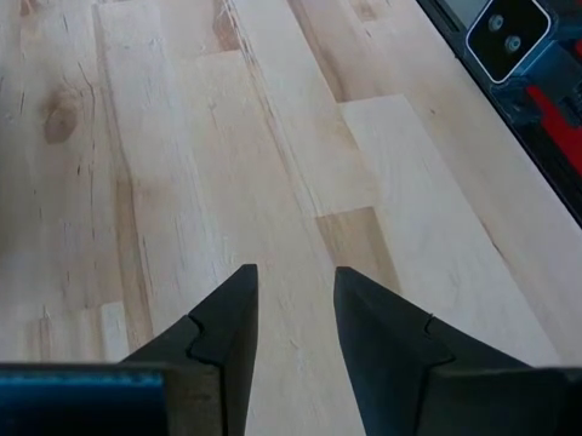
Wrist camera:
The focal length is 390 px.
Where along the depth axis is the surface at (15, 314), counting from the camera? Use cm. It's 15.4 centimetres away.
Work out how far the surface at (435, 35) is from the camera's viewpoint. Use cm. Roughly 27.7 centimetres.
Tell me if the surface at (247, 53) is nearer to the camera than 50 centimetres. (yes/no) yes
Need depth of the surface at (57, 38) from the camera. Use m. The camera is 0.234 metres from the surface at (57, 38).
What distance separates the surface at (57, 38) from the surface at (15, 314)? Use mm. About 176 millimetres.
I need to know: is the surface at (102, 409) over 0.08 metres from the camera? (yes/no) no
